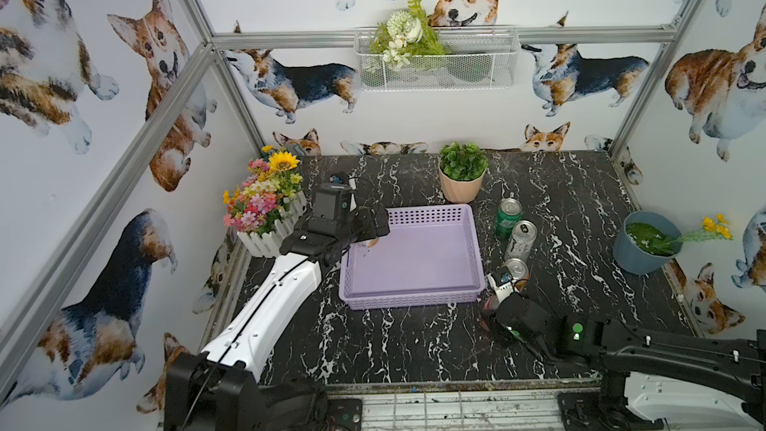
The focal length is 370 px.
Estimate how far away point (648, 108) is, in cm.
111.3
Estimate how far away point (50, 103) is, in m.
0.539
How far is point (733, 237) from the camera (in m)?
0.814
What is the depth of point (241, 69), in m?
1.018
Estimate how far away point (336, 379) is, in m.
0.807
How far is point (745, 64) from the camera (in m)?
0.782
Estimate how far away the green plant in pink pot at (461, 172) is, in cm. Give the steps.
True size ≈ 12.8 cm
Opposite edges: (438, 172), (484, 172)
Size in the image = 484 − 438 = 46 px
Depth = focal length × true size ÷ size in the image = 370 × 12.8 ÷ 46 = 103.0 cm
